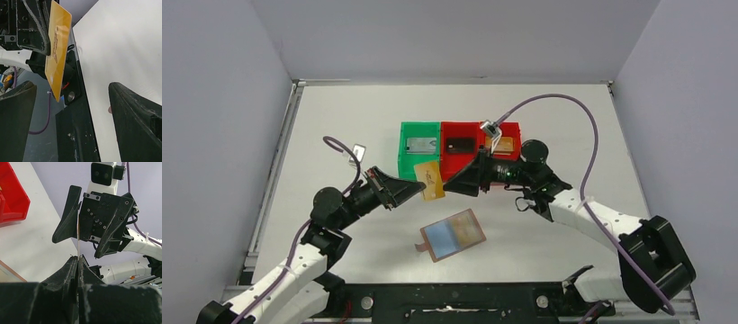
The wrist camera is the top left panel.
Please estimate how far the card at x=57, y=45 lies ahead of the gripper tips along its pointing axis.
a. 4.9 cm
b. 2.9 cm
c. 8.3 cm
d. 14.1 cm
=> b. 2.9 cm
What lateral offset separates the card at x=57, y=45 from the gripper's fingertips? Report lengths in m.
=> left: 0.013 m
